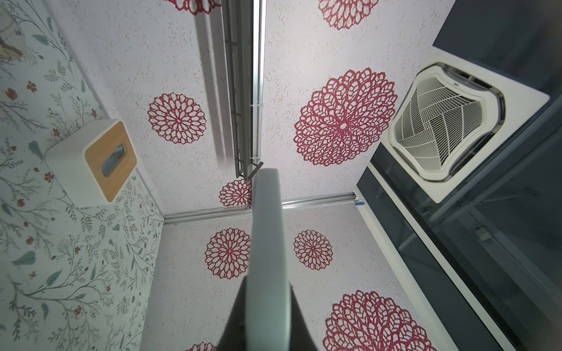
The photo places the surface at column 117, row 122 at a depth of 18.3 inches.
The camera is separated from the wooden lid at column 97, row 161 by 15.1 inches.
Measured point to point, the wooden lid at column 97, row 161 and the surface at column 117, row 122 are 4.8 inches apart.
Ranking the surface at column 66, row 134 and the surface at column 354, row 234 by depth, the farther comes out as the surface at column 354, row 234.
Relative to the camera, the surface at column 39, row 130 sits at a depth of 13.2 inches.
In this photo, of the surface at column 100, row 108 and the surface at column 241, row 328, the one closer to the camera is the surface at column 241, row 328.
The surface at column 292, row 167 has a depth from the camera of 33.5 inches.
